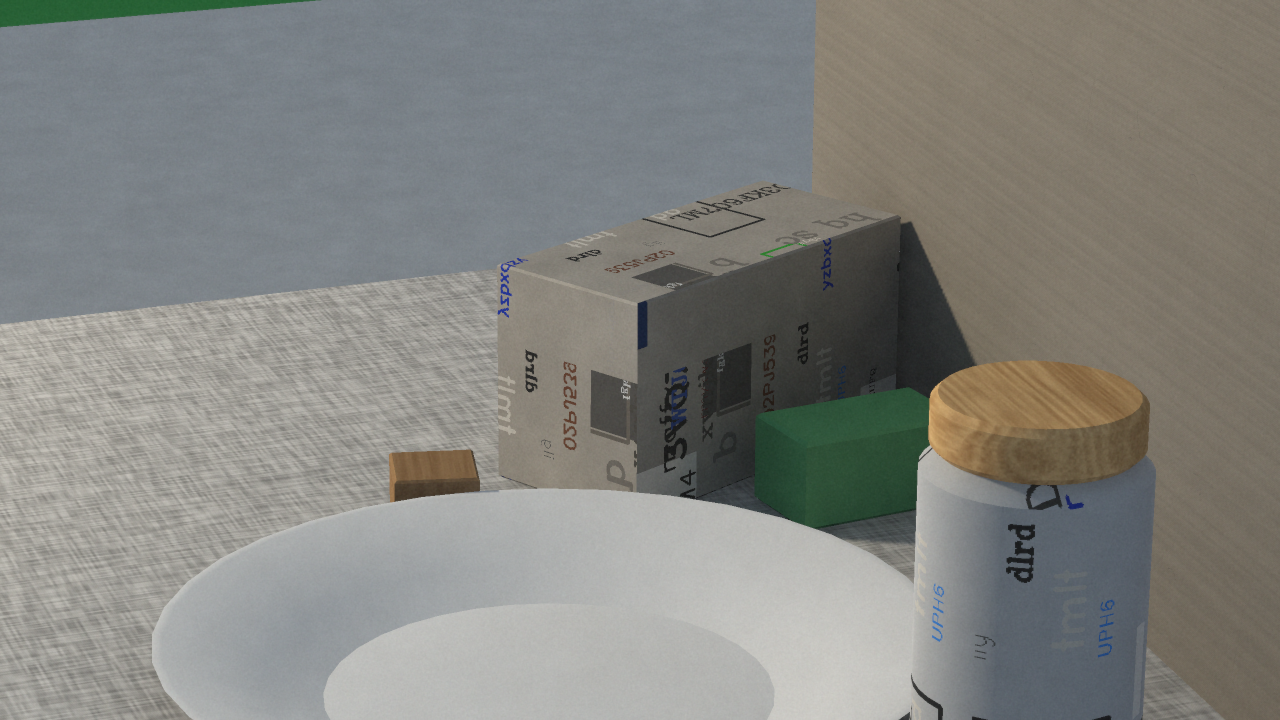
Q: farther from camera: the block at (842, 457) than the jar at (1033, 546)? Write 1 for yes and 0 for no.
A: 1
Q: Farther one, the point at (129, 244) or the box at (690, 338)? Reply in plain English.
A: When the point at (129, 244) and the box at (690, 338) are compared by camera distance, the farther is the point at (129, 244).
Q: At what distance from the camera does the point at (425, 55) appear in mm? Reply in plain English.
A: From where the picture was taken, the point at (425, 55) is about 5413 mm away.
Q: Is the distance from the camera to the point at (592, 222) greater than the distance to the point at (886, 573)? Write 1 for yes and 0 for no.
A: 1
